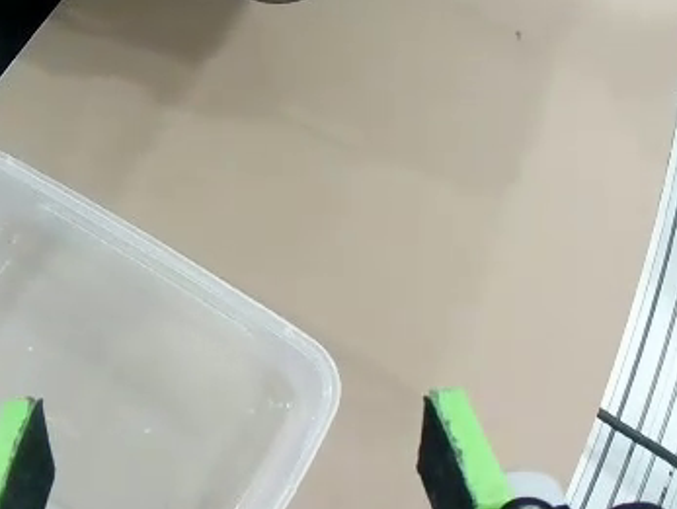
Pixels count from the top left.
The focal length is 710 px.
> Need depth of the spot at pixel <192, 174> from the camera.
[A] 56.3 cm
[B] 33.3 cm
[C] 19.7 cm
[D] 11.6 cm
A
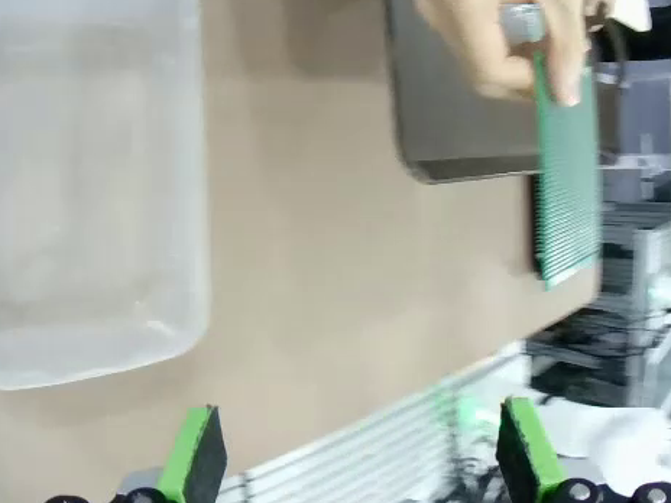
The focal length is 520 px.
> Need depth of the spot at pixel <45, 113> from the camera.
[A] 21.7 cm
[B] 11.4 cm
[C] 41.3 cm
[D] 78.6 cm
C
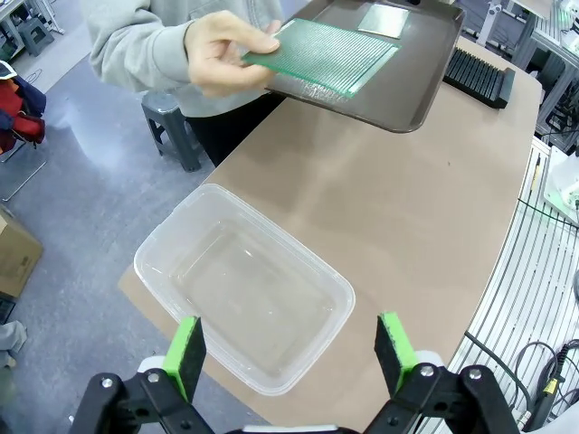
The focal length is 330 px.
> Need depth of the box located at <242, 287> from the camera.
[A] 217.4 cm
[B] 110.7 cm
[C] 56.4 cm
C
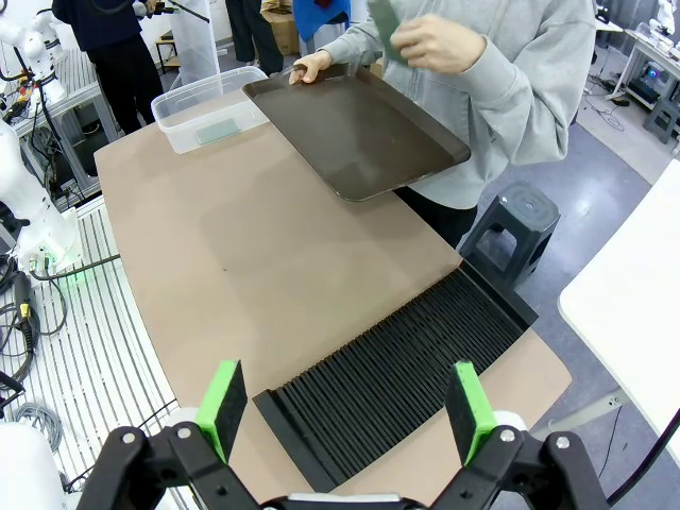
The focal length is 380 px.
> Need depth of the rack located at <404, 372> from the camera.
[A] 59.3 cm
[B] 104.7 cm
A
